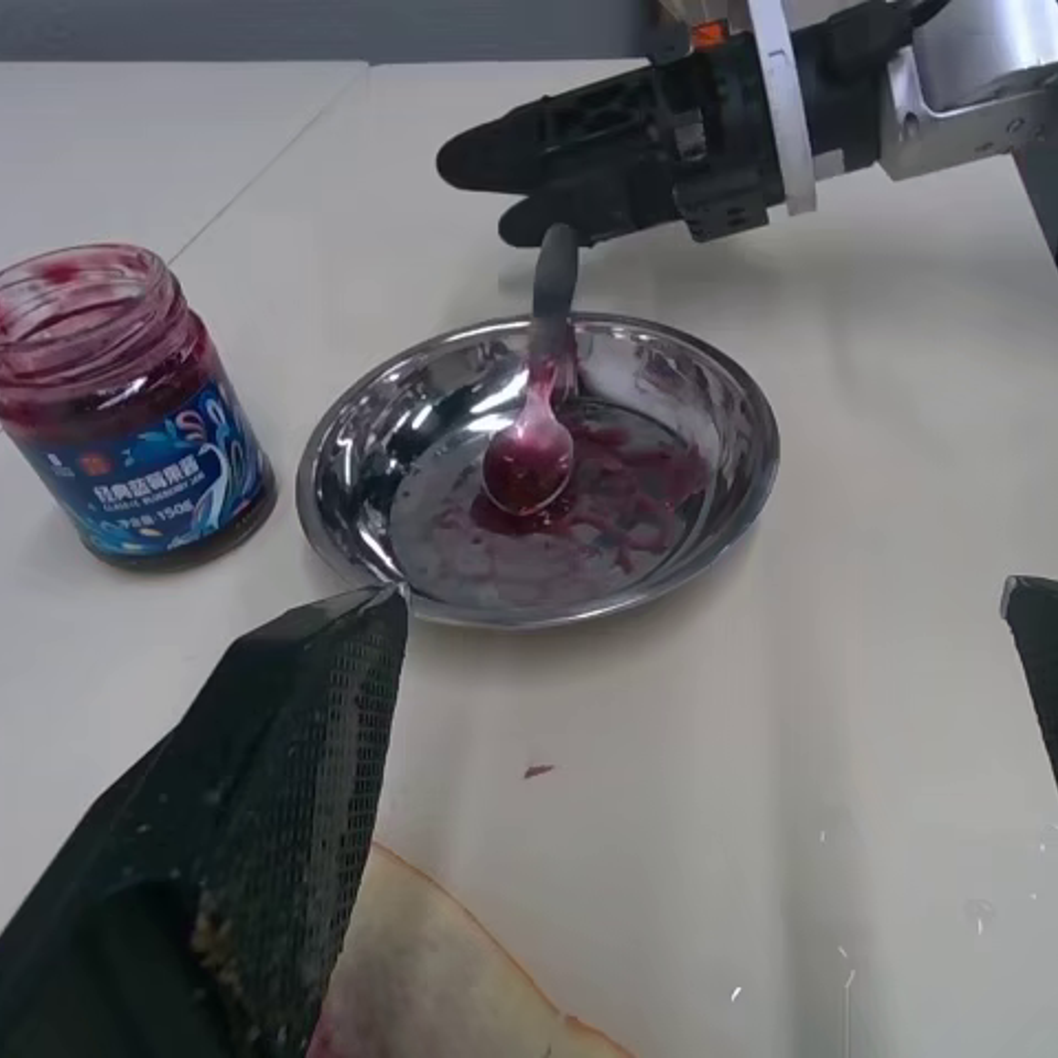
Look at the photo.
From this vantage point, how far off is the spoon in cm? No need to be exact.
26

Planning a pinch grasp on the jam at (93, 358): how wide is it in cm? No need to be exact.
6

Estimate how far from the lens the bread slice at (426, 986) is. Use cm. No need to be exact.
16

